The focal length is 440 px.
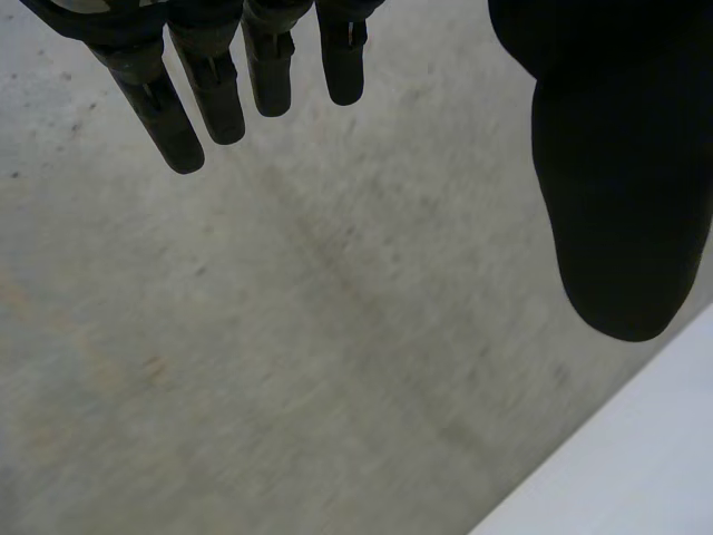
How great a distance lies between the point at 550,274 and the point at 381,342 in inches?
11.62

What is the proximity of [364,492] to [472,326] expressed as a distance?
0.273 m

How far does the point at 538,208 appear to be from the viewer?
715 mm

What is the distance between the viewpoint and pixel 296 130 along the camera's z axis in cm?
68.5

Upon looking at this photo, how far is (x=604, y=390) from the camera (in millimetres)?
650

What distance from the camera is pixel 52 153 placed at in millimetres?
617

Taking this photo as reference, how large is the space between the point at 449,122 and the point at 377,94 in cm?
13.0

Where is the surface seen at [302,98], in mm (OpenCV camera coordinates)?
(-89, -278, 702)

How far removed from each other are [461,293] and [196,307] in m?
0.379

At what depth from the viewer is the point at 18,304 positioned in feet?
1.829

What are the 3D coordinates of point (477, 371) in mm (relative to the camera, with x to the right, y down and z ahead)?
(172, 144, 628)

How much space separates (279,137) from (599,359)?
598 millimetres

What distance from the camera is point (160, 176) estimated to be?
0.632m

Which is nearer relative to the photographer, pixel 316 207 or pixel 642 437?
pixel 642 437

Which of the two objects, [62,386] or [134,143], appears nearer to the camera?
[62,386]

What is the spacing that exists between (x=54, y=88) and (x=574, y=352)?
0.872 meters

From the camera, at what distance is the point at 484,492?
0.586 m

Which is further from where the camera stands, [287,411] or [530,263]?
[530,263]

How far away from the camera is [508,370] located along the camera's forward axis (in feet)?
2.084

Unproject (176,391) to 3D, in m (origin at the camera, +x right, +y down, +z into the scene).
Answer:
(-0.232, 0.155, 0.559)

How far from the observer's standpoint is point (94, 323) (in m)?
0.565
